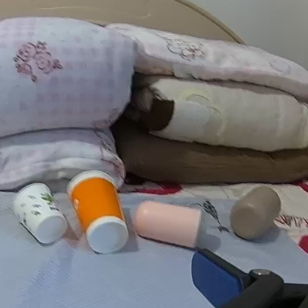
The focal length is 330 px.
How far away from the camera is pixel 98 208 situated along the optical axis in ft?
1.58

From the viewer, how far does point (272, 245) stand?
55.8 cm

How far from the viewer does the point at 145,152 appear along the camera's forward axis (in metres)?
0.77

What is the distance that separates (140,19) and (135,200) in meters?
0.71

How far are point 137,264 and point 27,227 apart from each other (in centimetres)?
17.5

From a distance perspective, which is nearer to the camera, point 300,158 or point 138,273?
point 138,273

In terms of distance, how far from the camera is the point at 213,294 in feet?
0.38

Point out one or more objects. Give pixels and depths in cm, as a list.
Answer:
- blue mat [79,290]: 38.2 cm

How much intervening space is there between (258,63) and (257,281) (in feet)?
2.69

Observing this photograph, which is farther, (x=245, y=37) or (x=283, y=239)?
(x=245, y=37)

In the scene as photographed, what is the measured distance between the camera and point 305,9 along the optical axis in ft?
4.23

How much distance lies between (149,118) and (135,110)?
60 mm

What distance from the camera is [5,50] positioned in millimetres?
525

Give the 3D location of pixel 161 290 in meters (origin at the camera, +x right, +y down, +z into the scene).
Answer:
(0.015, 0.179, 0.411)

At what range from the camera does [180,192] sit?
2.484 ft

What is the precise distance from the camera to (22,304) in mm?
332

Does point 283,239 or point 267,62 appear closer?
point 283,239

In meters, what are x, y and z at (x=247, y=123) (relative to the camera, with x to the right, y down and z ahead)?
(0.239, -0.078, 0.805)
